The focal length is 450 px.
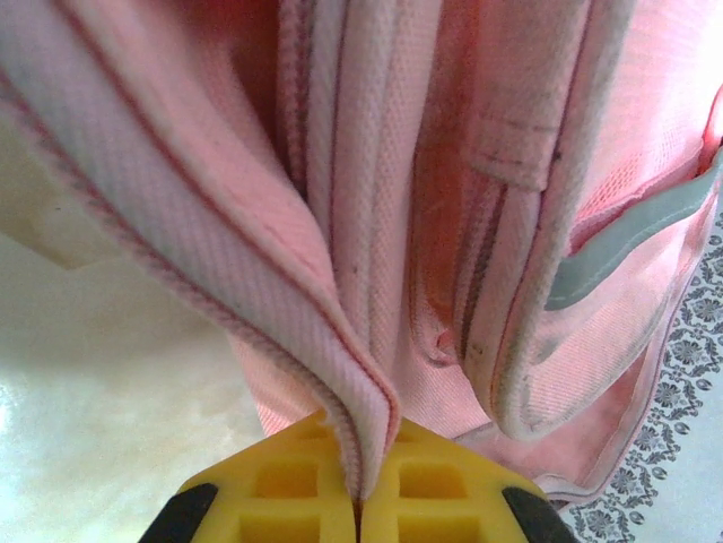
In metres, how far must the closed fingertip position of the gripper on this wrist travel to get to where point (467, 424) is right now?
0.038

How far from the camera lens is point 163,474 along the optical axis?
0.115 meters

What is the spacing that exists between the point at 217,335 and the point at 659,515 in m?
0.619

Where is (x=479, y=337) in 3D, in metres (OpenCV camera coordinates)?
(0.022, 0.011, 0.077)

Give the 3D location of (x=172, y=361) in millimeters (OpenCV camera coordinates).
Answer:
(-43, 20, 105)

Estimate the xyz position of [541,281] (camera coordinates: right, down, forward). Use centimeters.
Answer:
(2.9, 0.1, 6.8)

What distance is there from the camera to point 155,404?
0.106 meters

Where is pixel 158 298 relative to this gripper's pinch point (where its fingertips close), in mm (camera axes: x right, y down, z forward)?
(-43, -29, 3)

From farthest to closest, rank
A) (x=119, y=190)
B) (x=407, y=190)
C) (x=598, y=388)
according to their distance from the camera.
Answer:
(x=598, y=388)
(x=407, y=190)
(x=119, y=190)

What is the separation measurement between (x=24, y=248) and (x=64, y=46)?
0.162 ft

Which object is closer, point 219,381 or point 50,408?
point 50,408

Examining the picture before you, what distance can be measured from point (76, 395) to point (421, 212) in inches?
3.12

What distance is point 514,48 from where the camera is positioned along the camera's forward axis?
0.189 ft

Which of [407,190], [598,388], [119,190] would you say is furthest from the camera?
[598,388]

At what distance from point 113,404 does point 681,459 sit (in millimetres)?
636

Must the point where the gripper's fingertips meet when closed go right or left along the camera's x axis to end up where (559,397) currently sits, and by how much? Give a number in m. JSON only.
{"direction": "right", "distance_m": 0.046}

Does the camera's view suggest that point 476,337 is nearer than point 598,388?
Yes

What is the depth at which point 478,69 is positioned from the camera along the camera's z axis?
62 mm

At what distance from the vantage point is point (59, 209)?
0.077m

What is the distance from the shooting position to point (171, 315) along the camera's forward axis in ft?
0.329

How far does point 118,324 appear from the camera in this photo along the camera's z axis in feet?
0.302

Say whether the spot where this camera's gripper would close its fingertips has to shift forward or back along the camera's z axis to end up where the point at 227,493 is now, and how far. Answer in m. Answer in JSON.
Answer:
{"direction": "back", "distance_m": 0.032}

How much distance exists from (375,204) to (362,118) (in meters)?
0.012

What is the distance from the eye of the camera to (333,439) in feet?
0.263

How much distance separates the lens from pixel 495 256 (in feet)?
0.227
